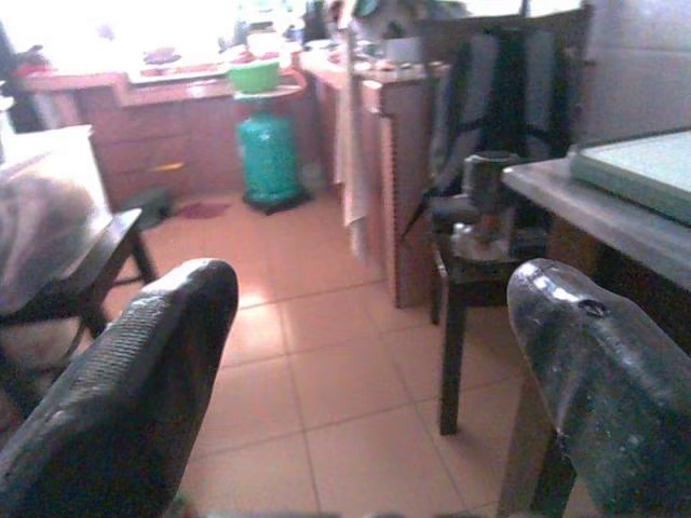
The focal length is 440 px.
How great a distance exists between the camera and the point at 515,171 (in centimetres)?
41.3

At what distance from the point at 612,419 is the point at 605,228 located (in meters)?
0.288

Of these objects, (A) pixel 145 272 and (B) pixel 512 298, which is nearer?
(B) pixel 512 298

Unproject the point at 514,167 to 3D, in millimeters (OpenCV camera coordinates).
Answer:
(160, -88, 420)

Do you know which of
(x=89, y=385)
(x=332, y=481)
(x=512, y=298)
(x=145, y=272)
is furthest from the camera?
(x=145, y=272)

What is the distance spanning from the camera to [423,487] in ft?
2.854

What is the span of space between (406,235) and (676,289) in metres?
0.921

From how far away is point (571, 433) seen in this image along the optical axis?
0.247 feet

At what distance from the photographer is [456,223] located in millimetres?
835

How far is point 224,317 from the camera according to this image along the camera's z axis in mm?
90

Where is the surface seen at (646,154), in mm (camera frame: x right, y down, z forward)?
(253, -89, 369)

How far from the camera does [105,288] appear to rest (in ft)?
2.989

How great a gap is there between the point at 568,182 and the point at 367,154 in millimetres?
922

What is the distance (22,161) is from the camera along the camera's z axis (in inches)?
31.91

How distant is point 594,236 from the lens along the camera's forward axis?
0.323m

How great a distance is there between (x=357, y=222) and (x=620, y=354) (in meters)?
1.315

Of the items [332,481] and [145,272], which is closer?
[332,481]

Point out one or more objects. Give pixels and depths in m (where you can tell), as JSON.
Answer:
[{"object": "dark chair", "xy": [451, 351], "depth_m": 0.859}, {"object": "green gas cylinder", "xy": [270, 163]}]
